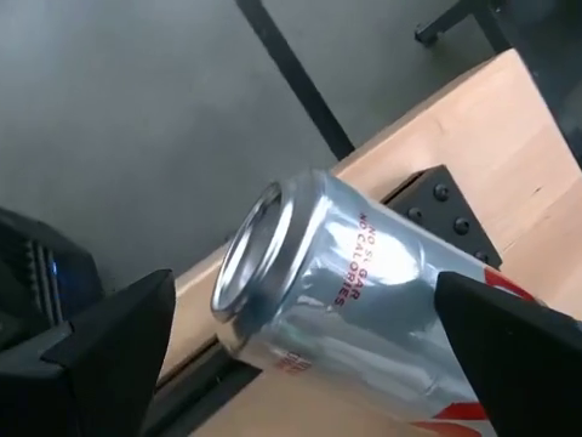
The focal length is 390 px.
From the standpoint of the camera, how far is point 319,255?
9.9cm

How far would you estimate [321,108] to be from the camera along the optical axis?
3.678ft

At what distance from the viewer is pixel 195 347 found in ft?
0.50

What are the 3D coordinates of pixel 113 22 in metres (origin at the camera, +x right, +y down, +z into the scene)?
(-0.439, -0.484, 0.947)

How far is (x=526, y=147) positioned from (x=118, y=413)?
24.0cm

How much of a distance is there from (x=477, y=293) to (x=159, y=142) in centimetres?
97.2

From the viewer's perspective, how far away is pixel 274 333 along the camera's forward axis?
101mm

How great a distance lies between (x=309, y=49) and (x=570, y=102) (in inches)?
34.60

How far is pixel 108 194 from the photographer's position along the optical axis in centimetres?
91.9

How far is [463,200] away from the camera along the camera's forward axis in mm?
190

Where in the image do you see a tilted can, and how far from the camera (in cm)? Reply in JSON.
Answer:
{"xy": [349, 298], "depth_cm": 10.2}

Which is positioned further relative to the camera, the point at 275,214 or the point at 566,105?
the point at 566,105

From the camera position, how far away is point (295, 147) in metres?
1.09

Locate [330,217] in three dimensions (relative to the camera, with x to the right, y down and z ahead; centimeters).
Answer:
(1.0, 0.0, 10.2)

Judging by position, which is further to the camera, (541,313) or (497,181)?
(497,181)

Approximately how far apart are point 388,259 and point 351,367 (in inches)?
1.25

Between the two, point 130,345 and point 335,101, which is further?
point 335,101

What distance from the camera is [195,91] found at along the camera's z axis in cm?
100.5
